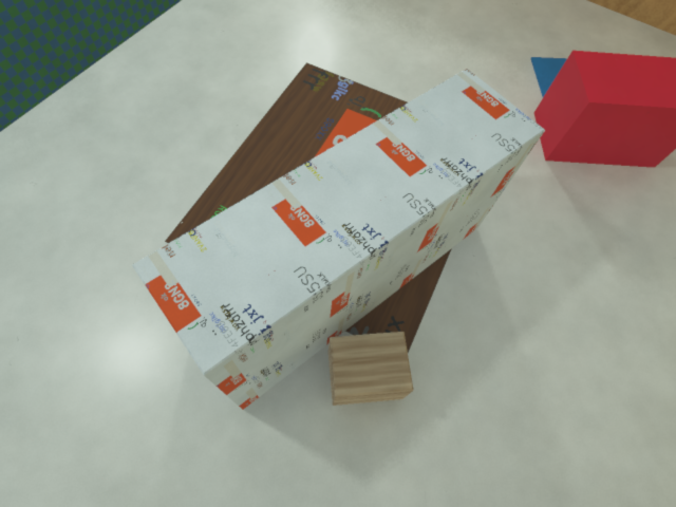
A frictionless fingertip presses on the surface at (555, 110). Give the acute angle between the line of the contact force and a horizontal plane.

Approximately 0 degrees

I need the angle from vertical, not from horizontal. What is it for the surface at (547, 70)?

Approximately 90 degrees

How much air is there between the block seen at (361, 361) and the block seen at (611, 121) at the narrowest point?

Approximately 10.0 inches

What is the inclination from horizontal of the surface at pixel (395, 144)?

Approximately 0 degrees

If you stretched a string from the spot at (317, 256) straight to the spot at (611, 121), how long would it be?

Approximately 12.7 inches

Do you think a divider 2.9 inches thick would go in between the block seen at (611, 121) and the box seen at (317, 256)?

Yes

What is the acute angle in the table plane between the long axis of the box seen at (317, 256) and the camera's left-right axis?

Approximately 39 degrees

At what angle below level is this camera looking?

Approximately 63 degrees

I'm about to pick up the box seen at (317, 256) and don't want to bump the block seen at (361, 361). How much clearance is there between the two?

Approximately 0.2 inches

